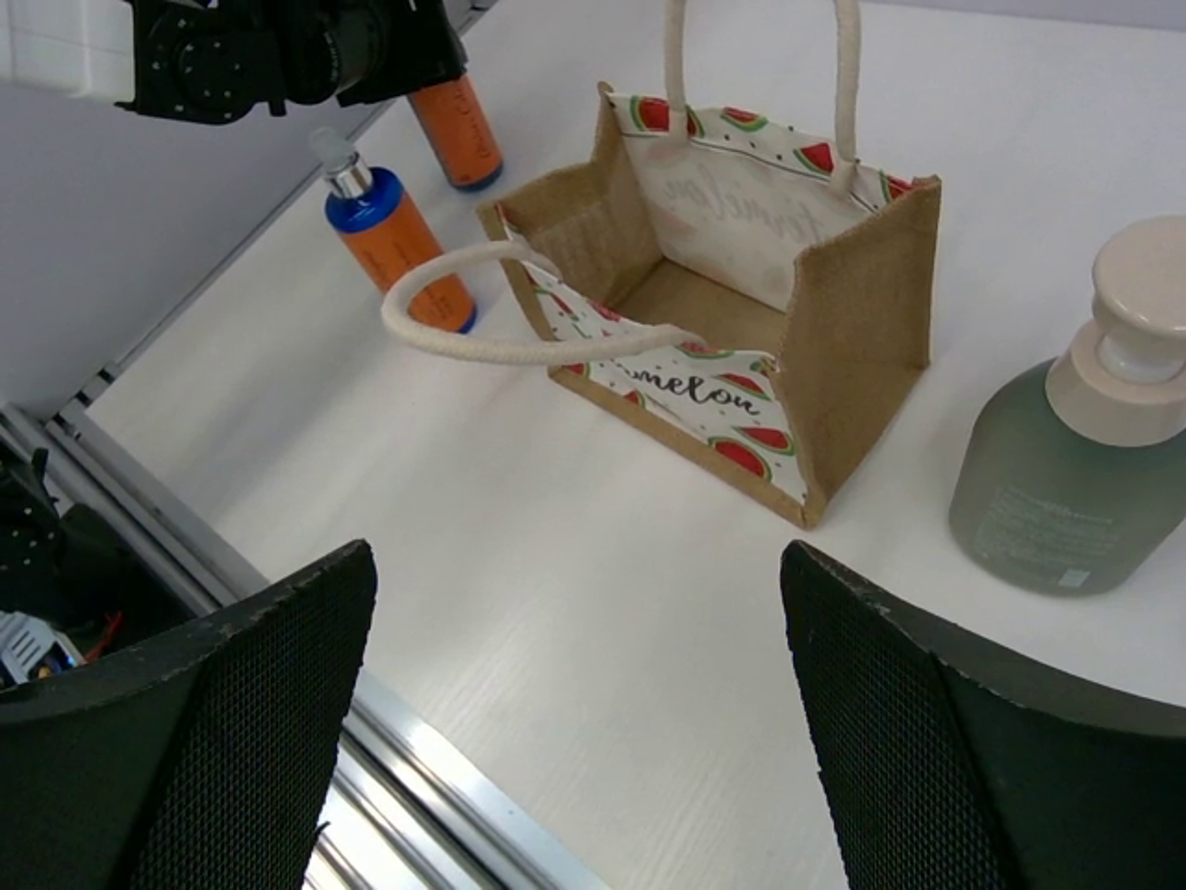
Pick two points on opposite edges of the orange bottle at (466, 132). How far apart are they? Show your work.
Actual span: about 5.2 cm
Edges: (433, 147), (487, 124)
Apparent span = sqrt((487 - 433)^2 + (147 - 124)^2) = 59 px
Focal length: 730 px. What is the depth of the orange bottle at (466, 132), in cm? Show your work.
Distance = focal length * actual span / apparent span = 730 * 5.2 / 59 = 64.3 cm
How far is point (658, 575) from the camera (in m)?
0.434
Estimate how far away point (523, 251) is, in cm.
38.3
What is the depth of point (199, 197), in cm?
77.7
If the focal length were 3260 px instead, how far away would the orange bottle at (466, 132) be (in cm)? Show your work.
Distance = focal length * actual span / apparent span = 3260 * 5.2 / 59 = 287.3 cm
